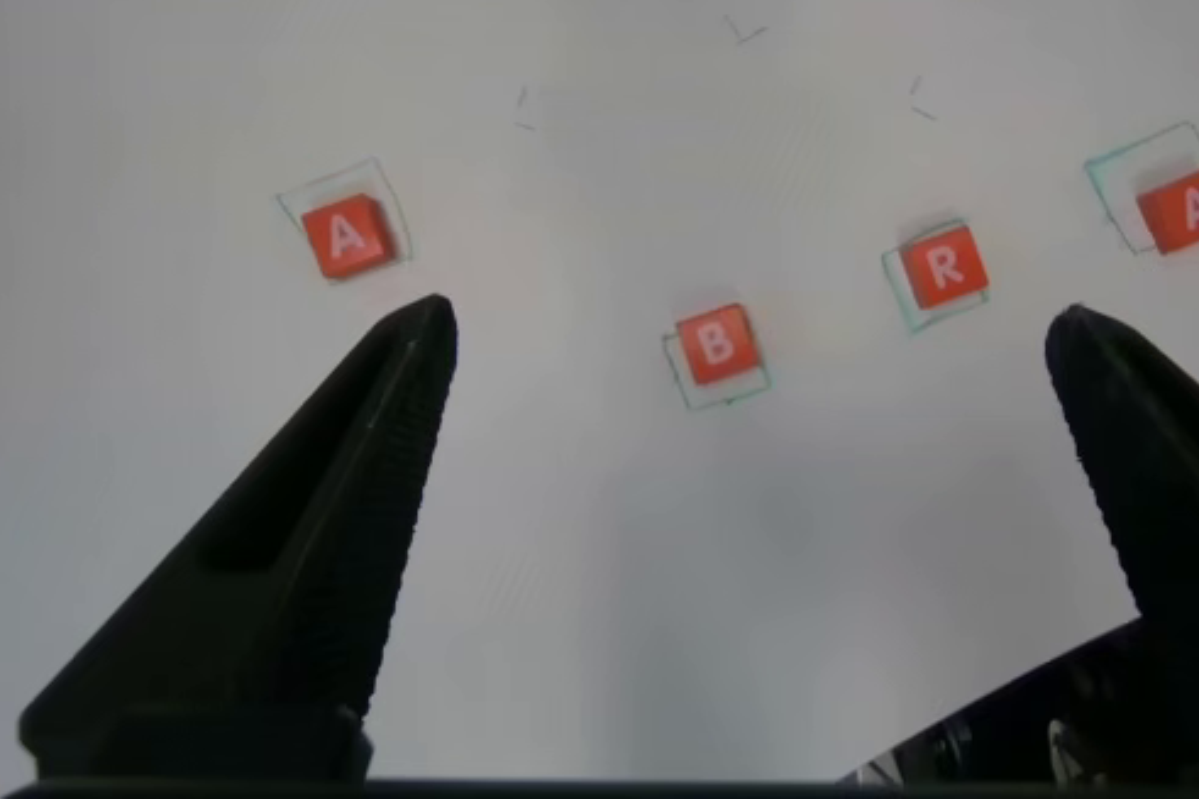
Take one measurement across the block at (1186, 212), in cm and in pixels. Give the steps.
Physical span ≈ 2.9 cm
Edges: (1174, 181), (1198, 239)
Apparent span = sqrt((1198 - 1174)^2 + (239 - 181)^2) = 63 px
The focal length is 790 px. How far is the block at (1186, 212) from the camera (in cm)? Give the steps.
Distance from the camera = focal length * physical span / apparent span = 790 * 2.9 / 63 = 36.4 cm
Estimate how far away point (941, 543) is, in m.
0.365
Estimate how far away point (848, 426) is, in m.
0.365
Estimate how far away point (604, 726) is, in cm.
36.0
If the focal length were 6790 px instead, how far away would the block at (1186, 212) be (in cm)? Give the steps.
Distance from the camera = focal length * physical span / apparent span = 6790 * 2.9 / 63 = 312.6 cm
